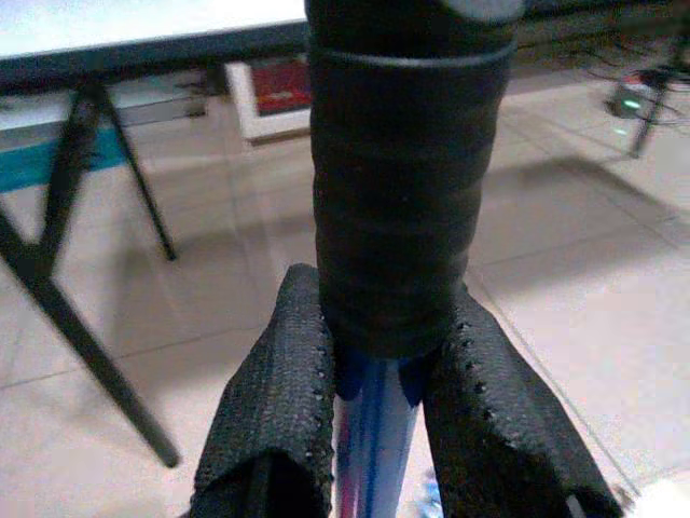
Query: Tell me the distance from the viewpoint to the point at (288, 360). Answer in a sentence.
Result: The camera is separated from the point at (288, 360) by 6.2 centimetres.
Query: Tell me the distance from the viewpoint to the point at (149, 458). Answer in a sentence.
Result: The camera is separated from the point at (149, 458) by 82.2 centimetres.
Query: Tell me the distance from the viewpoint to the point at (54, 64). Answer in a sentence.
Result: The camera is separated from the point at (54, 64) by 36.4 centimetres.
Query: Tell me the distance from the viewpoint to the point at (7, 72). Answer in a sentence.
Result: The camera is separated from the point at (7, 72) by 36.2 centimetres.
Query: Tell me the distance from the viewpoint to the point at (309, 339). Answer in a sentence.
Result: The camera is separated from the point at (309, 339) by 6.6 centimetres.
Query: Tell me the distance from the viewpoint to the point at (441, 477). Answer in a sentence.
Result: The camera is separated from the point at (441, 477) by 7.0 centimetres.
